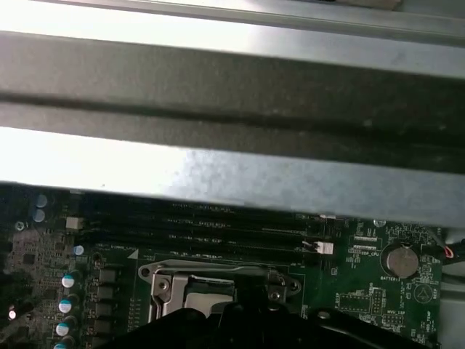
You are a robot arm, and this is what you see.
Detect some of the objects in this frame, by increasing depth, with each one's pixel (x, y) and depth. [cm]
- silver metal bar: [32, 158]; 3.5 cm
- blue-topped capacitor: [67, 326]; 17.0 cm
- blue-topped capacitor: [67, 305]; 17.1 cm
- blue-topped capacitor: [69, 280]; 17.1 cm
- blue-topped capacitor: [78, 250]; 17.2 cm
- blue-topped capacitor: [38, 216]; 17.3 cm
- blue-topped capacitor: [41, 200]; 17.4 cm
- black memory slot: [92, 208]; 17.5 cm
- green computer motherboard: [94, 248]; 18.1 cm
- black memory slot: [293, 229]; 18.1 cm
- black memory slot: [235, 251]; 18.1 cm
- black memory slot: [271, 222]; 18.2 cm
- silver metal bar: [20, 16]; 21.0 cm

